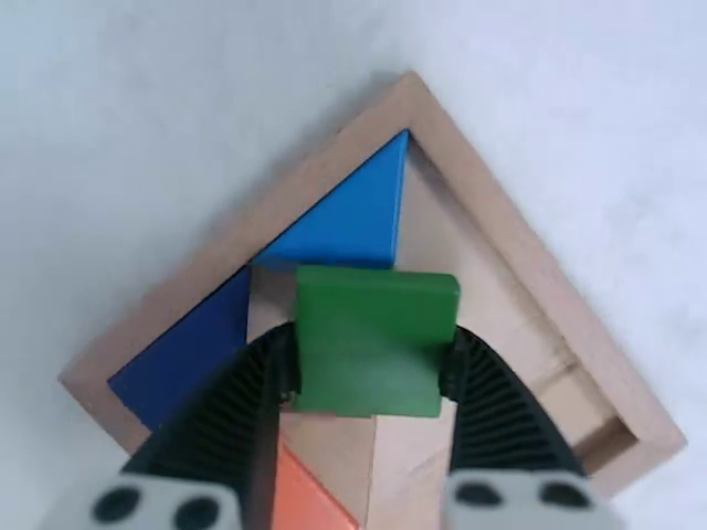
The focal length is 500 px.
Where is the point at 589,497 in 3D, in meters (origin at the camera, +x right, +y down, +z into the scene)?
(0.036, 0.035, 0.074)

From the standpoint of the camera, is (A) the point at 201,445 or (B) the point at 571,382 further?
(B) the point at 571,382

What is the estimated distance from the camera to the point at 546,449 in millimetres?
85

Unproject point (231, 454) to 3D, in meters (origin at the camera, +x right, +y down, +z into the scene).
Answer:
(-0.020, 0.034, 0.087)

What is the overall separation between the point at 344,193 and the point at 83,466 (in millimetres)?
119

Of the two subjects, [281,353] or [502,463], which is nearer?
[502,463]

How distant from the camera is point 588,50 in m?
0.146

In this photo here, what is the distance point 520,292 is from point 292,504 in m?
0.094

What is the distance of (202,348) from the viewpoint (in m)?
0.148

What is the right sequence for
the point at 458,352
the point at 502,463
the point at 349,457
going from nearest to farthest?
the point at 502,463 < the point at 458,352 < the point at 349,457

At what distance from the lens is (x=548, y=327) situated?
15.5 centimetres

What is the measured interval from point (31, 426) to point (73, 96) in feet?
0.332

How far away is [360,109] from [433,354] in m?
0.072

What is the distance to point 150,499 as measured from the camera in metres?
0.074

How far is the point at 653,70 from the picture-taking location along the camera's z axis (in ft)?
0.486

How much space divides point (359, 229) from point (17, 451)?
0.421 feet

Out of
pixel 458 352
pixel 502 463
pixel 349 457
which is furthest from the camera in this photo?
pixel 349 457

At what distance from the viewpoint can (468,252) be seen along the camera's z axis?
0.149 metres

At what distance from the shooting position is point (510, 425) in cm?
9.1

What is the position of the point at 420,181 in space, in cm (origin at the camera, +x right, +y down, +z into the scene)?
(2.1, -2.2, 14.4)

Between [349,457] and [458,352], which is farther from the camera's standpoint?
[349,457]

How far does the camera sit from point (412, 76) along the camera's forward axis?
13.2 cm

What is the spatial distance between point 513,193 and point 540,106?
2.6 cm
